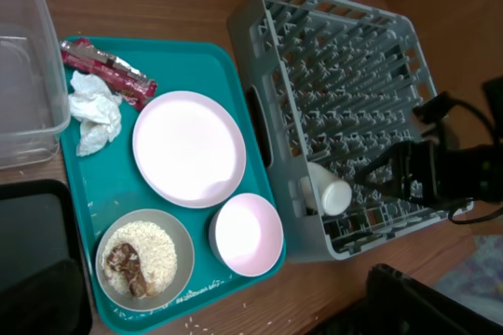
Would a leftward move of the gripper carry it away from the pale round plate at (188, 138)?
Answer: no
with the pale round plate at (188, 138) as reference, is the red-and-silver snack wrapper up or down in the image
Answer: up
Is the pale round plate at (188, 138) to the left or right of the white tissue in the image?
Answer: right
The gripper won't move. Which way, right or left in this image, does the red-and-silver snack wrapper have to travel to get in line with it?
Answer: right
